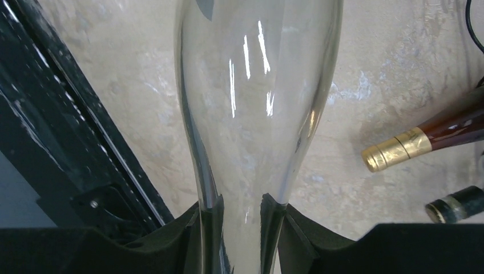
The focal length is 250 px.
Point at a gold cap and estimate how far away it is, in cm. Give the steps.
Location: (408, 145)
Edge pixels: (391, 138), (401, 162)
Apparent size = sqrt((401 - 391)**2 + (162 - 138)**2) = 26 px
Real size ~ 2.6 cm
Distance = focal length * real size / apparent size = 250 * 2.6 / 26 = 25.0 cm
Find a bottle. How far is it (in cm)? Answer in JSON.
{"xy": [452, 128], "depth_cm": 24.8}
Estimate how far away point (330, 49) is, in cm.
25.7
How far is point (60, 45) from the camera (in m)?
0.26
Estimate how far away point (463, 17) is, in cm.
25.2
